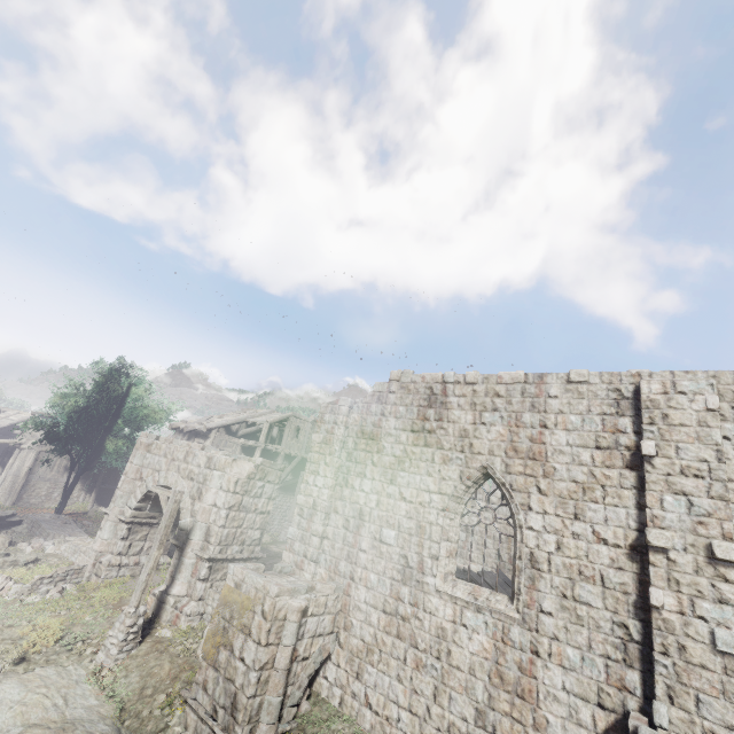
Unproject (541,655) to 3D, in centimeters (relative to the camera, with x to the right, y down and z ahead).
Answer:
(374, 617, 786)

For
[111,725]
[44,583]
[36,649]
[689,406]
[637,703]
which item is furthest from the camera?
[44,583]

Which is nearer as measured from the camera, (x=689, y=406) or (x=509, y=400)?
(x=689, y=406)

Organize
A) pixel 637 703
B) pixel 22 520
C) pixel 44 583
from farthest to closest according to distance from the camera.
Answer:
pixel 22 520 > pixel 44 583 > pixel 637 703

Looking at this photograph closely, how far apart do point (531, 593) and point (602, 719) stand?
7.22 feet

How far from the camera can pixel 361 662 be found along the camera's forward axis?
9.78 m

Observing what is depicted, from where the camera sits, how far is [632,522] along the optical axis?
7.86 m

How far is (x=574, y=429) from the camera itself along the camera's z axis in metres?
9.15

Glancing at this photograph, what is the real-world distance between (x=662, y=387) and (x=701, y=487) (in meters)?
2.20

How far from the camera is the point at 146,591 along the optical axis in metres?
11.8

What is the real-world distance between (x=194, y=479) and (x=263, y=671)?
8.68 metres

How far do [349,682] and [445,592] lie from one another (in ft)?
12.0

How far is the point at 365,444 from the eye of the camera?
12383mm

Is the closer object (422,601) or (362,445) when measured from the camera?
(422,601)

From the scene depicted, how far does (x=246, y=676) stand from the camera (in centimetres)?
851

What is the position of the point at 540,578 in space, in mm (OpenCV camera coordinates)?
(3969, 4833, 8383)

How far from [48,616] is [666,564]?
18.5 metres

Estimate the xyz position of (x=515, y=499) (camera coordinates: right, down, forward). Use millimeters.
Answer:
(3737, 3333, 9234)

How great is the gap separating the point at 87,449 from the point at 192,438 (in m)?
10.2

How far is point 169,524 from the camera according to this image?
1236 centimetres

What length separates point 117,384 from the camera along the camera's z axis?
31391 millimetres

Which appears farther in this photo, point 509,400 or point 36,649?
point 36,649

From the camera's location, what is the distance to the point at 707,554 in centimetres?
687
